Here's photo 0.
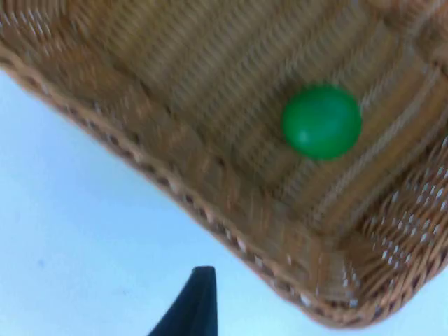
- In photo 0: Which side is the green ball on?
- Right.
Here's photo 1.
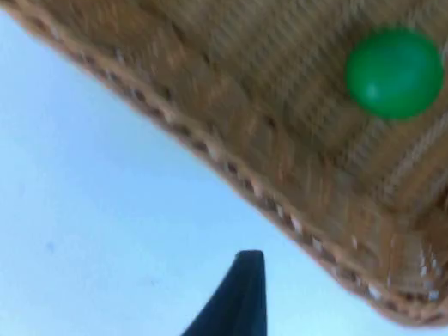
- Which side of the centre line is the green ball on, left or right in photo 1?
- Right.
